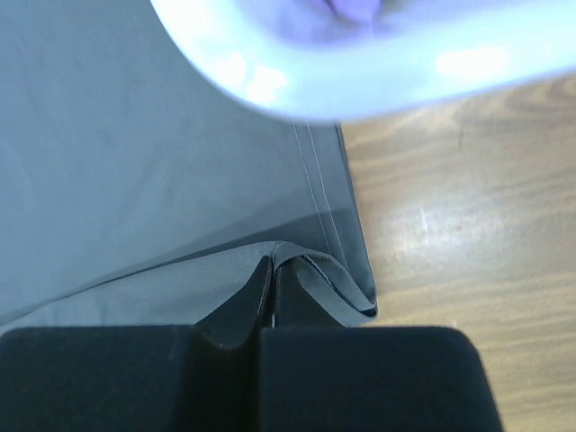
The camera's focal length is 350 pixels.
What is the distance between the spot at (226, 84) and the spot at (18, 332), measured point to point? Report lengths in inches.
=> About 2.2 in.
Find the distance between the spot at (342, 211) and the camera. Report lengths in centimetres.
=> Roughly 18.2 cm from the viewpoint.
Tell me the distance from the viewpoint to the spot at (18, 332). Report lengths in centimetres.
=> About 3.4 cm from the camera.
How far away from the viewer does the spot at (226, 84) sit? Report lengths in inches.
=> Looks like 2.8 in.
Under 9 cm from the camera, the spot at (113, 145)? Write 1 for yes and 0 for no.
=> 0
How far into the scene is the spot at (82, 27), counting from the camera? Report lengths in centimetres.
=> 17.6 cm from the camera.
